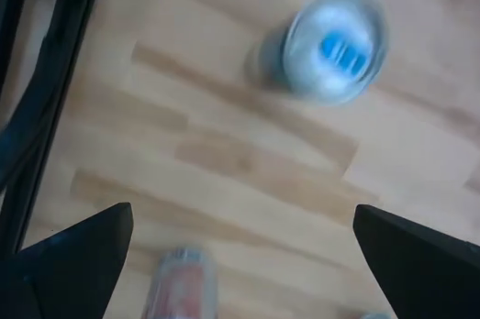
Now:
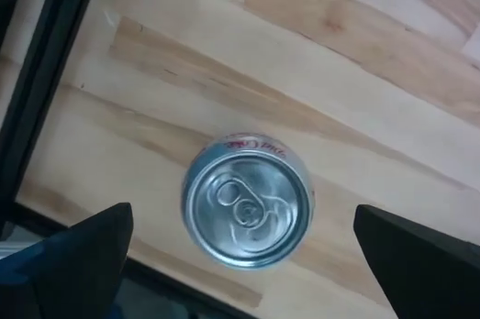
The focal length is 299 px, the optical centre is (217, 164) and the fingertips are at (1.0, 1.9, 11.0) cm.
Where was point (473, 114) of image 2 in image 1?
[346, 220]
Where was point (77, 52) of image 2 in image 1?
[43, 197]
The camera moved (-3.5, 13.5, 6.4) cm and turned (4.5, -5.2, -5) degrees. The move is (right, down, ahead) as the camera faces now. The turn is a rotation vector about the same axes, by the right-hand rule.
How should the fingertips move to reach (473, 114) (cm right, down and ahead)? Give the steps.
Match in image 1: (346, 220)
Lens distortion: small
With the camera's turn undone = (346, 220) rotated by (-4.5, 5.2, 5) degrees = (376, 261)
Parallax in y = 261 − 114 = 147 px
Pixels from centre = 261 − 164 = 97 px
Depth = (focal length × move down − pixels from centre × move ahead) / parallax = (299 × 13.5 − 97 × 6.4) / 147 = (4036.5 − 620.8) / 147 = 3415.7 / 147 = 23.2 cm
Right of the camera ≈ 20.2 cm
Down from the camera ≈ -4.0 cm
From the fingertips = (right, down, depth) − fingertips = (20.2, -4.0, 23.2) − (1.0, 1.9, 11.0) = (19.2, -5.9, 12.2) cm
If I closed now, would that point be between the fingertips? no
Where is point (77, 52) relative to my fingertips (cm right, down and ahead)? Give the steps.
Match in image 1: (43, 197)
Lens distortion: small
With the camera's turn undone = (43, 197) rotated by (-4.5, 5.2, 5) degrees = (73, 205)
Parallax in y = 205 − 52 = 153 px
Pixels from centre = 205 − 164 = 41 px
Depth = (focal length × move down − pixels from centre × move ahead) / parallax = (299 × 13.5 − 41 × 6.4) / 153 = (4036.5 − 262.4) / 153 = 3774.1 / 153 = 24.7 cm
Right of the camera = (x − centre x) × depth / focal length = (77 − 217) × 24.7 / 299 = -11.6 cm
Down from the camera = (y − centre y) × depth / focal length = (52 − 164) × 24.7 / 299 = -9.3 cm
From the fingertips = (right, down, depth) − fingertips = (-11.6, -9.3, 24.7) − (1.0, 1.9, 11.0) = (-12.6, -11.2, 13.7) cm
If I closed now, would that point be between the fingertips? no
